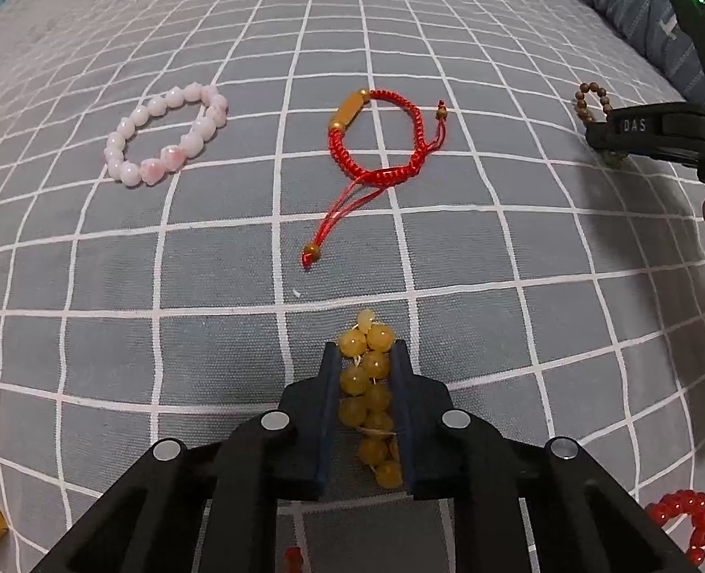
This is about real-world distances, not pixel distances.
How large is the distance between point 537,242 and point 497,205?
0.026 meters

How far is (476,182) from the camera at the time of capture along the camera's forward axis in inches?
6.21

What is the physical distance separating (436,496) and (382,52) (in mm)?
252

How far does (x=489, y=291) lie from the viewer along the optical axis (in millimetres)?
135

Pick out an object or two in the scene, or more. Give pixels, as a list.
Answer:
- red cord bracelet [372,146]
- yellow bead bracelet [368,394]
- pink bead bracelet [165,135]
- red bead bracelet [683,521]

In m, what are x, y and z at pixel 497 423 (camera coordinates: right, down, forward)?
(0.053, 0.051, 0.115)

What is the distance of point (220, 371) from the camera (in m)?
0.116

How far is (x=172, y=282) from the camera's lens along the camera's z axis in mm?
126

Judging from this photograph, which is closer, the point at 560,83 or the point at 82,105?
the point at 82,105

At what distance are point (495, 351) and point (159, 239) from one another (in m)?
0.143

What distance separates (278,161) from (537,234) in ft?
0.412

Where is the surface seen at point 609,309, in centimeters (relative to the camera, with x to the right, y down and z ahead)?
(12.3, 1.2, 13.8)

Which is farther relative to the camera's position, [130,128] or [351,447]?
[130,128]

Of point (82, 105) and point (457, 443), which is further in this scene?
point (82, 105)

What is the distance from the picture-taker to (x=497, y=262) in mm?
141

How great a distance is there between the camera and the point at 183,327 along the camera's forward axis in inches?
4.72

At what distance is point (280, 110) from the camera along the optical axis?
0.171 metres

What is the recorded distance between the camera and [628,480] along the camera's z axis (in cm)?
10.4
